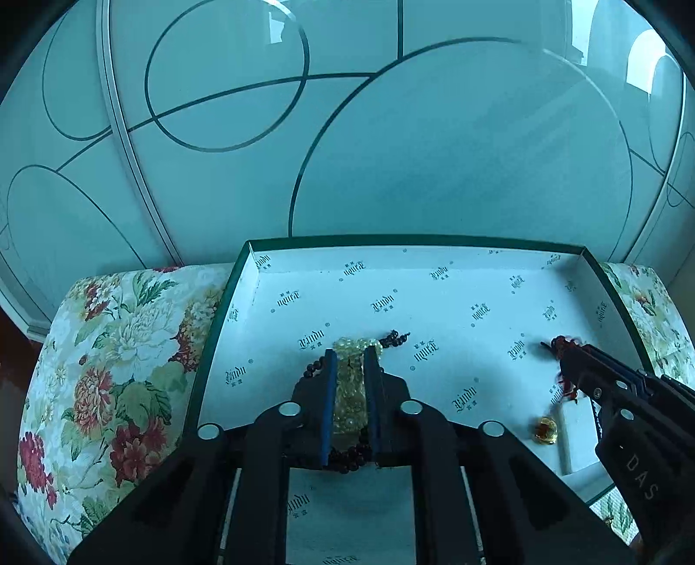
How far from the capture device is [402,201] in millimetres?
239

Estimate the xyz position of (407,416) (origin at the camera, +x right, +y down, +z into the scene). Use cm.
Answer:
(1.6, 3.6, 6.9)

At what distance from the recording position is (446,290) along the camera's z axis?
0.679 feet

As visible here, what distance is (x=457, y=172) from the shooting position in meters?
0.214

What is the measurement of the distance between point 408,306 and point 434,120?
15.6 cm

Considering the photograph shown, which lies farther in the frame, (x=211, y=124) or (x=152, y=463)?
(x=211, y=124)

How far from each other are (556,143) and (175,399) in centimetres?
40.1

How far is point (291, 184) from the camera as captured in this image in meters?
0.225

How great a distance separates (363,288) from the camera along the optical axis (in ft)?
0.688

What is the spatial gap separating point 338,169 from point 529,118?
190mm

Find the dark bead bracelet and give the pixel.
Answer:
(393, 338)

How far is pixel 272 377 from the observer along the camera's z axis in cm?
16.1

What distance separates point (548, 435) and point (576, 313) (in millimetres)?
130

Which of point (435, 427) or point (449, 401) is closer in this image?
point (435, 427)

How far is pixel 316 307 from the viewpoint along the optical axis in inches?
7.84

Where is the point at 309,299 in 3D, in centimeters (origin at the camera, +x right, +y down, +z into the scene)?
(-3.1, 0.7, 20.4)

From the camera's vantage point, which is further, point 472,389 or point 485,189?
point 485,189

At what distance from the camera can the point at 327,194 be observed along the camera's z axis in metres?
0.234
